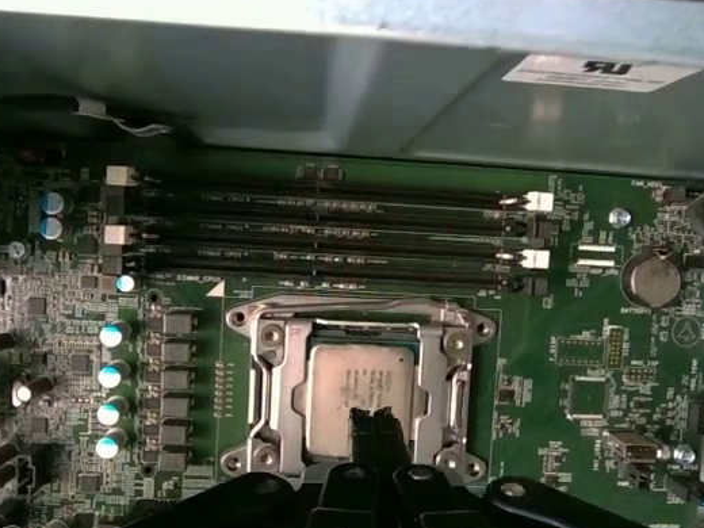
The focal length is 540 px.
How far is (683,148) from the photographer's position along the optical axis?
0.160 meters

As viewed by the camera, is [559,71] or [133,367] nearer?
[559,71]

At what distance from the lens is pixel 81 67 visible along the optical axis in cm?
12.7

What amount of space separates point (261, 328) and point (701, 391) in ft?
0.598

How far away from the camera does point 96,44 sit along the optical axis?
0.365ft

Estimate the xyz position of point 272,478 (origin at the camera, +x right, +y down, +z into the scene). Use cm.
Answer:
(-1.7, 4.5, 11.3)

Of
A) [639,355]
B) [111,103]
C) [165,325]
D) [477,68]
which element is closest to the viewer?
[477,68]

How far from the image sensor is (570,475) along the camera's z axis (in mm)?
220

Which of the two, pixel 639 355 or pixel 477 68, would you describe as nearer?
pixel 477 68

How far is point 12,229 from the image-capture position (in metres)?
0.198

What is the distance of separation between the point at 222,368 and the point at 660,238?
0.182 m

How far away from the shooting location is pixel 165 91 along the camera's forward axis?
147 mm

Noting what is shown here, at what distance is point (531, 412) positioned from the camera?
8.54 inches

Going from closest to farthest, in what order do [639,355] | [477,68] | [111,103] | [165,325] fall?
1. [477,68]
2. [111,103]
3. [165,325]
4. [639,355]

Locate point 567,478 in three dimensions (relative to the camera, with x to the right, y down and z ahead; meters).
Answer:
(0.088, 0.088, 0.220)

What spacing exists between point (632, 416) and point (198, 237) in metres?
0.189

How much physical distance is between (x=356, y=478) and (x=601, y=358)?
0.144 meters

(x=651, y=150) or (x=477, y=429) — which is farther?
(x=477, y=429)

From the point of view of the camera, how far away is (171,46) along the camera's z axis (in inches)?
4.39

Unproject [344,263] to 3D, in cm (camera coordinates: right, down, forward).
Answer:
(-0.3, 0.0, 20.7)

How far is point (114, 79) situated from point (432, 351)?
5.52 inches

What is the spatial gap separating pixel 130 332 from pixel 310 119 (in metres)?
0.106

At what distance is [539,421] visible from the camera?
0.714 feet
